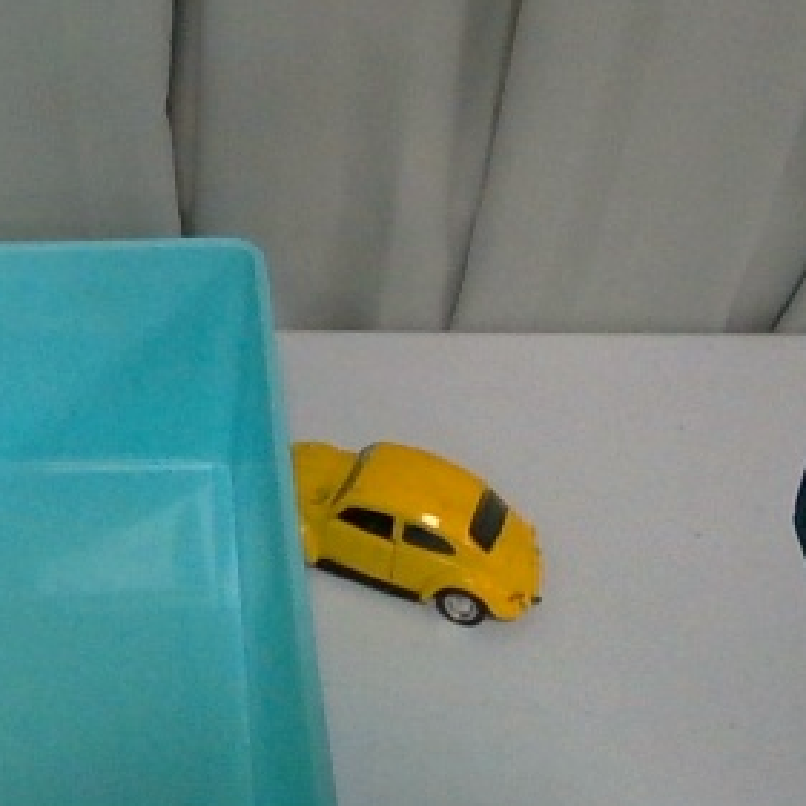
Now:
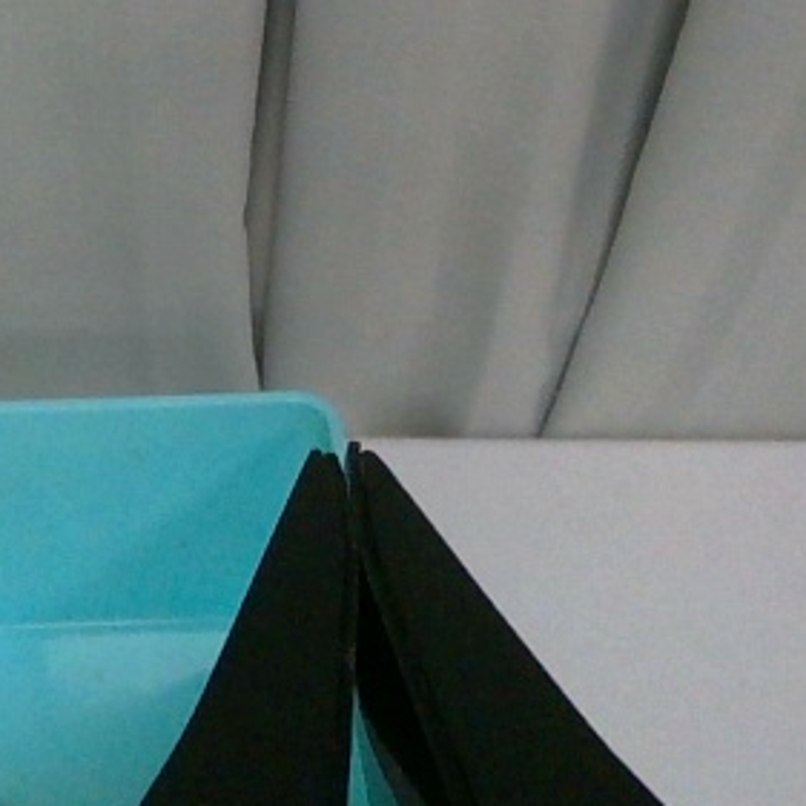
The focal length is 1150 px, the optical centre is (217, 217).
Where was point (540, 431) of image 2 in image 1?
[448, 323]
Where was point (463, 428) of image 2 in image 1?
[377, 320]
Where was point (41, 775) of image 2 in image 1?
[7, 577]
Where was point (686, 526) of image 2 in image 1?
[580, 395]
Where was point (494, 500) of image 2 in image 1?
[411, 375]
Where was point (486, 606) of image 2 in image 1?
on the gripper
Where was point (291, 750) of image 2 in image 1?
on the gripper
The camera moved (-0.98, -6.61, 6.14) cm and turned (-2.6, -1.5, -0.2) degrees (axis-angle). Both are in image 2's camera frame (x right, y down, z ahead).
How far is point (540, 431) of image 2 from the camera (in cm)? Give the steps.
Match in image 1: (448, 323)
Lens distortion: small
Without the rotation = (448, 323) rotated by (2.6, 1.5, 0.2) degrees = (478, 272)
Shift in y = 272 - 431 = -159 px
Pixels from centre = 272 - 217 = 55 px
Depth = (focal length * move down - pixels from centre * move ahead) / shift = (1150 * (-6.61) - 55 * 6.14) / (-159) = (-7601.5 - 337.7) / (-159) = -7939.2 / (-159) = 49.9 cm
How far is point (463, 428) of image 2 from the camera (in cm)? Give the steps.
Match in image 1: (377, 320)
Lens distortion: small
Without the rotation = (377, 320) rotated by (2.6, 1.5, 0.2) degrees = (407, 268)
Shift in y = 268 - 428 = -160 px
Pixels from centre = 268 - 217 = 51 px
Depth = (focal length * move down - pixels from centre * move ahead) / shift = (1150 * (-6.61) - 51 * 6.14) / (-160) = (-7601.5 - 313.14) / (-160) = -7914.64 / (-160) = 49.5 cm
